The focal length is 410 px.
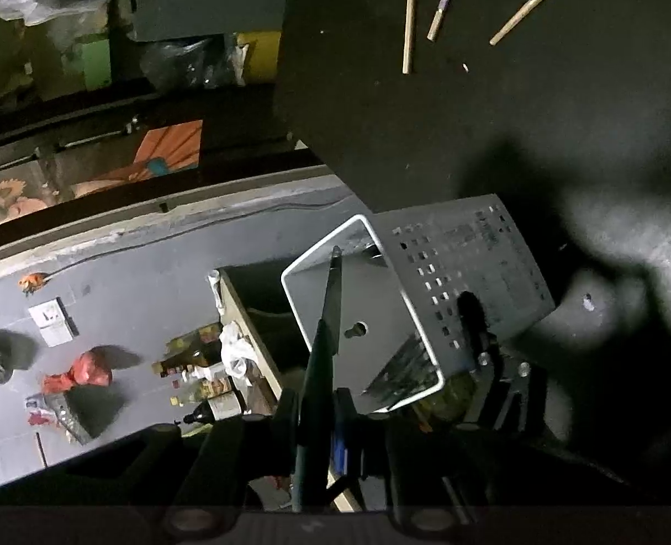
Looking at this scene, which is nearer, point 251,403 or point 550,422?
point 550,422

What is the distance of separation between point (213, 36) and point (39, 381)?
151.3 centimetres

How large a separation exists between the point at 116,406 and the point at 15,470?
520 mm

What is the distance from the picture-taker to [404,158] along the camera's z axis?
0.401 meters

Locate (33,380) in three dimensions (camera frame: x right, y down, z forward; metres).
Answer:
(-0.987, 0.336, 1.044)

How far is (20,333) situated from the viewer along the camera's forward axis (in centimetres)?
90.3

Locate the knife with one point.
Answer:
[325,360]

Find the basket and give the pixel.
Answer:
(364, 305)

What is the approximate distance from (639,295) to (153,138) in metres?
1.787

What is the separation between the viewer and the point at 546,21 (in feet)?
0.726

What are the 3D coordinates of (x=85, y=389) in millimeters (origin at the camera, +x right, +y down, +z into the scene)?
(-874, 396, 1204)

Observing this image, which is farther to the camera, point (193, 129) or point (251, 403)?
point (193, 129)

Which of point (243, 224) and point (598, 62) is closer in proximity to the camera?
point (598, 62)

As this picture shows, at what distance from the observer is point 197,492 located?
61 mm

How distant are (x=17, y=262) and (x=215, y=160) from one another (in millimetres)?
1208

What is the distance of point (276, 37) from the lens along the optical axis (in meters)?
1.527

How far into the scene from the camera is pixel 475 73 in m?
0.293

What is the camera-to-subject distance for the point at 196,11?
93.7 centimetres

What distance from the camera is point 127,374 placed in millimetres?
1282
